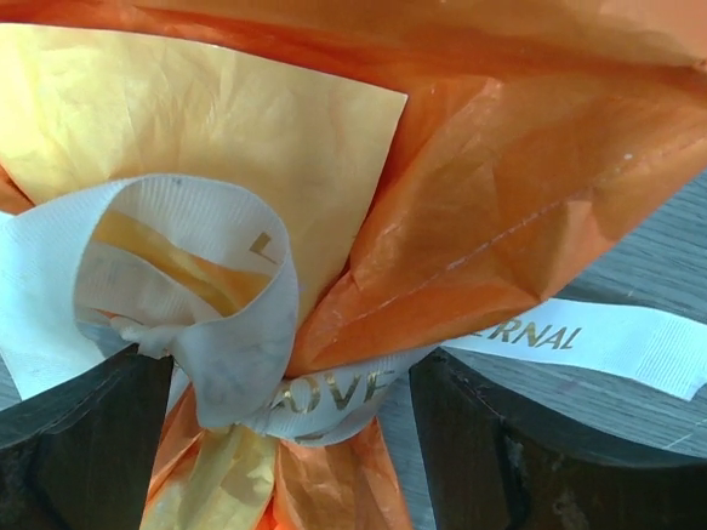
Operator: In this image, is the orange paper at pixel x=583, y=97 less than 200 millimetres from the tips of the fingers? (Y/N)
Robot: Y
